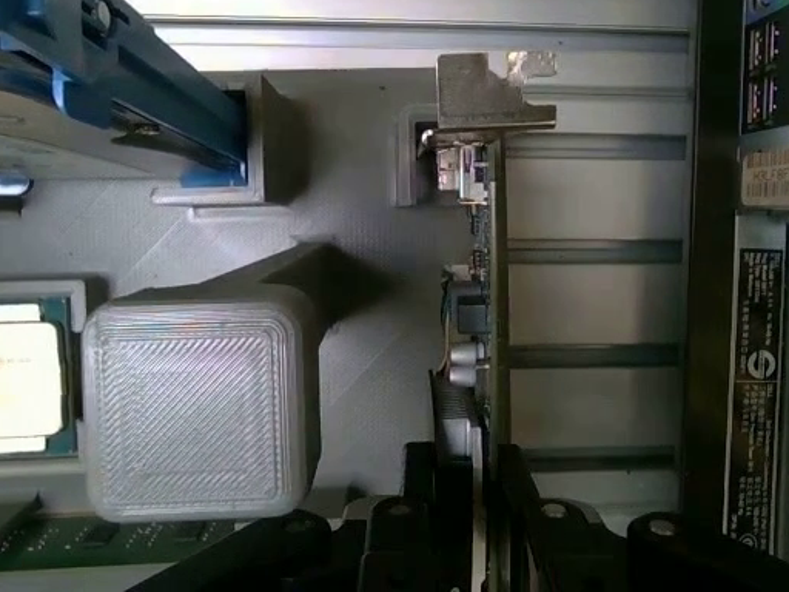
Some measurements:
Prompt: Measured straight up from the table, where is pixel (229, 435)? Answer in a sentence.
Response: It's 14.0 centimetres up.

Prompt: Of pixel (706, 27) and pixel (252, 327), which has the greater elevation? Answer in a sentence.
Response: It's pixel (252, 327).

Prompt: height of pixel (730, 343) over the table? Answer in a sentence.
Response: Its height is 1.6 centimetres.

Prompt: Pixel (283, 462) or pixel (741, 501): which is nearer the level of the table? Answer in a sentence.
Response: Pixel (741, 501) is lower.

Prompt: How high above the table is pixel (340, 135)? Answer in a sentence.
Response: It's 0.0 centimetres up.

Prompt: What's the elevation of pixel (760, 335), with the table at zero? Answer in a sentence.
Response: It's 1.8 centimetres up.

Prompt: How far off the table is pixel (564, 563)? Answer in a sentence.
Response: Its height is 13.1 centimetres.

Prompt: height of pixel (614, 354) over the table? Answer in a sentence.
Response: Its height is 0.0 centimetres.

